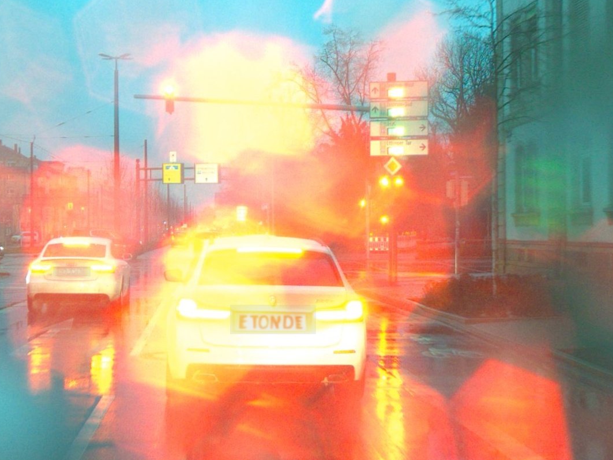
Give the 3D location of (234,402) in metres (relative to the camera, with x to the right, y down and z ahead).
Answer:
(-0.58, 1.32, 7.46)

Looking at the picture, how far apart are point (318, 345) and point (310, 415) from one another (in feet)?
1.78

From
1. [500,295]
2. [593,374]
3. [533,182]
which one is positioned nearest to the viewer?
[593,374]

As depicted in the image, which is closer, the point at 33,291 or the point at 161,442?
the point at 161,442

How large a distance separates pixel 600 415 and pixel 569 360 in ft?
10.7

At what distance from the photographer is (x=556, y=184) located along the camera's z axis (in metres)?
26.4

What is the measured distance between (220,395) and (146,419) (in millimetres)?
618

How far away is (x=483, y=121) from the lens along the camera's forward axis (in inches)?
1129

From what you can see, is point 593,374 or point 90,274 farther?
point 90,274

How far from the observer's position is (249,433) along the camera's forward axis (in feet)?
24.3

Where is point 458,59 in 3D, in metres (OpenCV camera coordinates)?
(4.57, -4.91, 28.53)

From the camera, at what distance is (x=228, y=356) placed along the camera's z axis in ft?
24.5

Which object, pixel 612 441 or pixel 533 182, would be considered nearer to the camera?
pixel 612 441

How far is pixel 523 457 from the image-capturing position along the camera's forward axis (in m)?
6.75

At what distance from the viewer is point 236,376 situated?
7515mm

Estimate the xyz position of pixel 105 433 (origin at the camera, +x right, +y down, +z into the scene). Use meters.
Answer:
(-1.57, 1.52, 7.20)

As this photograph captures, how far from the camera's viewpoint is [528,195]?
2886 centimetres

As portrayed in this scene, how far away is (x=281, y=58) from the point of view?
28.8m

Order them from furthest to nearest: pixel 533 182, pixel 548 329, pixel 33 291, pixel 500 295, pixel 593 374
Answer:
pixel 533 182, pixel 500 295, pixel 33 291, pixel 548 329, pixel 593 374

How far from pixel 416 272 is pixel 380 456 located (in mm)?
1441

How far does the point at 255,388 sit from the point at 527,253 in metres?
22.6

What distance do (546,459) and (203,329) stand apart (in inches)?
109

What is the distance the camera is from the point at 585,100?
24904mm
